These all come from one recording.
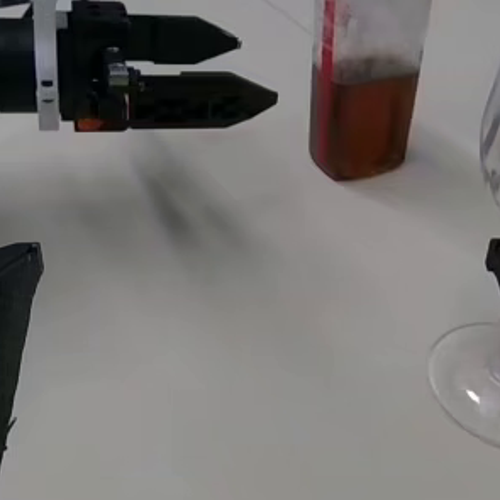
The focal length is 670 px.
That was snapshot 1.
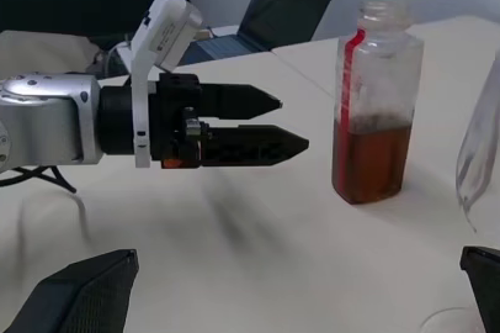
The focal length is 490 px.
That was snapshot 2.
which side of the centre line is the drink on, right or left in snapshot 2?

Right.

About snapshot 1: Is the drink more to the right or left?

Right.

